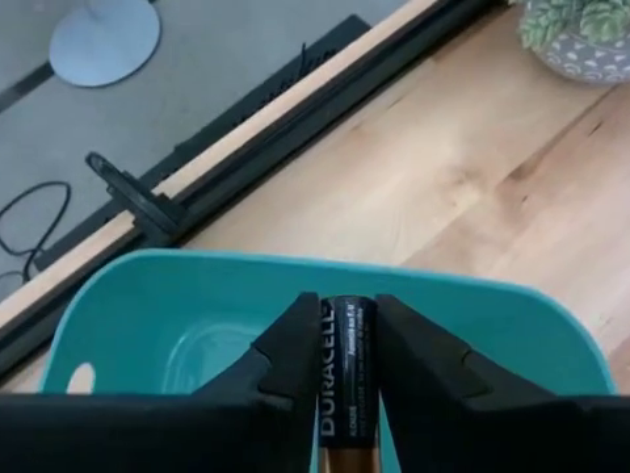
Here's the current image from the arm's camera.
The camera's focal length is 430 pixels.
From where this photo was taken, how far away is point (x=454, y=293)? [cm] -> 16 cm or so.
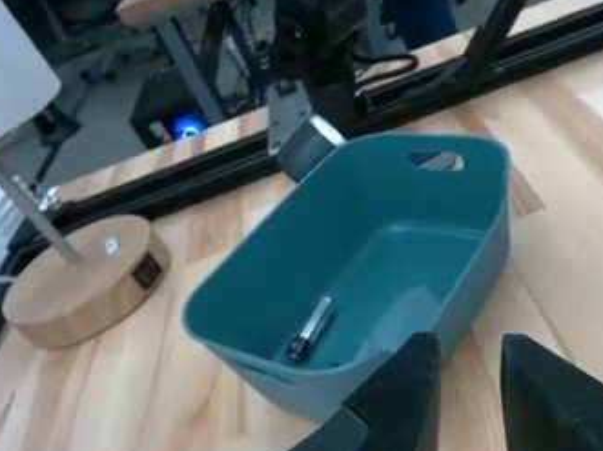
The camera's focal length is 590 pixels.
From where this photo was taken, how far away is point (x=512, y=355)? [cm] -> 9 cm or so.
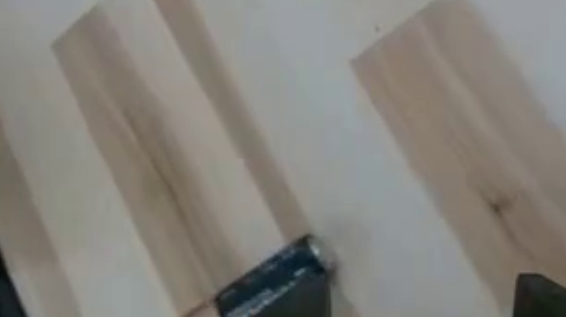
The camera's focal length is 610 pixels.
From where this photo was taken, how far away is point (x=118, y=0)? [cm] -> 22 cm or so.
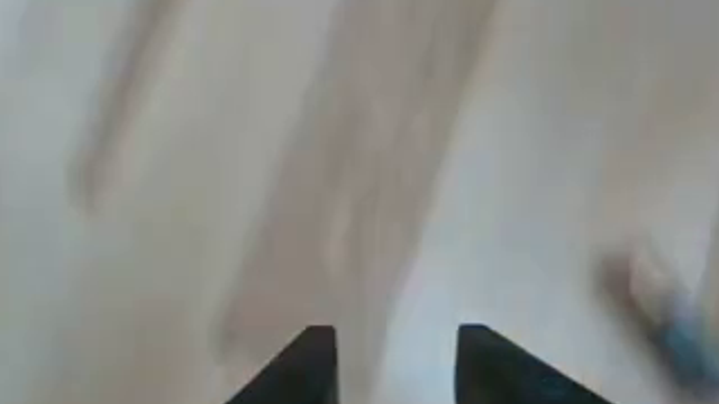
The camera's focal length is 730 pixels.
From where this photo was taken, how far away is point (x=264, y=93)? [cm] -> 21 cm or so.
